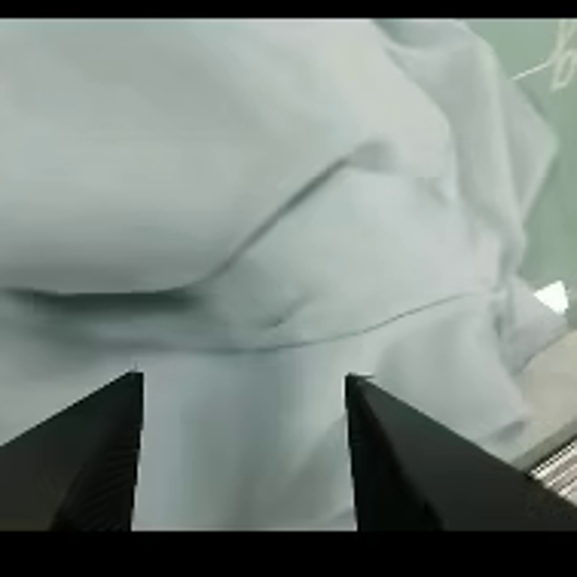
the point at x=74, y=441 or the point at x=212, y=245 nearer camera:
the point at x=74, y=441
depth to the point at x=178, y=297:
28.8 cm
nearer item, the point at x=325, y=428 vs the point at x=32, y=221:
the point at x=32, y=221
the point at x=32, y=221–the point at x=297, y=435 distance:
14.7 cm
the point at x=453, y=141 depth value:
34.2 cm
sensor-to-point at x=297, y=435 distance:
32.4 cm
distance between the point at x=74, y=441 and the point at x=453, y=141:
29.0 cm
